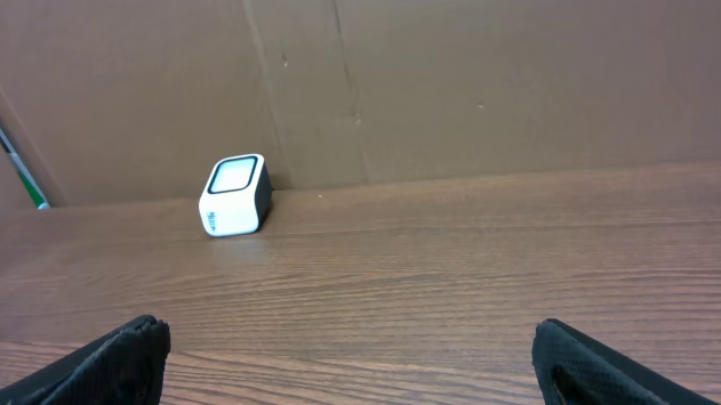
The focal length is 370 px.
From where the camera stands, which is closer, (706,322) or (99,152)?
(706,322)

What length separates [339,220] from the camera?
1.825 ft

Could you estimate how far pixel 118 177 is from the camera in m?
0.805

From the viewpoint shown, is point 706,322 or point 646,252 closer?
point 706,322

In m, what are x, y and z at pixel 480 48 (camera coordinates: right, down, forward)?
(0.172, -0.222, 0.530)

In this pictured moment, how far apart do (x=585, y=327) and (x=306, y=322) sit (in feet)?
0.818

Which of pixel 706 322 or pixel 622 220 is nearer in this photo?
pixel 706 322

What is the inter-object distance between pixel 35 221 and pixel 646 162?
3.834 feet

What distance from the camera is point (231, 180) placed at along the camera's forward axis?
0.579 meters

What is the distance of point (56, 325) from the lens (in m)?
0.438

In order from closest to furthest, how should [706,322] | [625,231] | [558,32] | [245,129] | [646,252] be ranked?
1. [706,322]
2. [646,252]
3. [625,231]
4. [558,32]
5. [245,129]

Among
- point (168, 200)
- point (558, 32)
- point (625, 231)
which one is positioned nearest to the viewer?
point (625, 231)

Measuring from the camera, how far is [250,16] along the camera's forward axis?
1.899 ft

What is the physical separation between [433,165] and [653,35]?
1.103ft

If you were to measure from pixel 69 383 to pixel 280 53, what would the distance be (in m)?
0.605

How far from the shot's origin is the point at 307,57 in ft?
1.934

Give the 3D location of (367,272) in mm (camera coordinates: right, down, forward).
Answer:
(8, 80, 428)

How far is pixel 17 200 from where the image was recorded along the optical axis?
0.930 m

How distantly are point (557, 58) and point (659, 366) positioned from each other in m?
0.410

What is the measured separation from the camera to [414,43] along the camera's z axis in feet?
1.792

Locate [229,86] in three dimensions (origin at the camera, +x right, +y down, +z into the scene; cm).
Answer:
(-23.0, -20.4, 64.2)

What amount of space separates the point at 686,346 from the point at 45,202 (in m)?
1.221

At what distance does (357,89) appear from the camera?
596 mm
